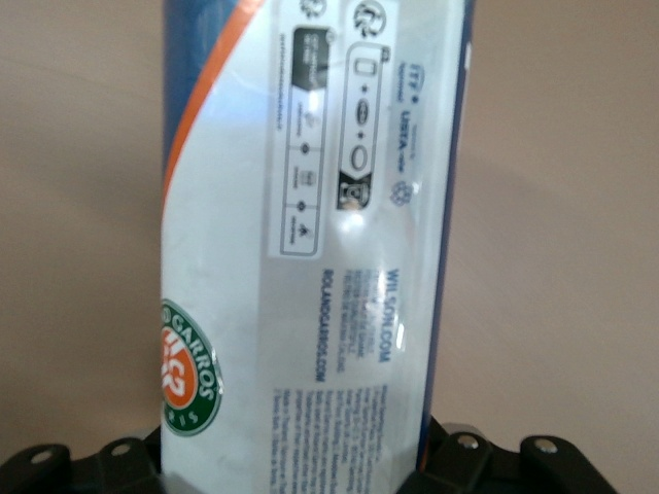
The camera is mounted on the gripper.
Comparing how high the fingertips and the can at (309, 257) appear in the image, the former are lower.
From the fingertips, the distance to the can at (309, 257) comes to 10 centimetres.
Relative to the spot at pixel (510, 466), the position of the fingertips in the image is higher.
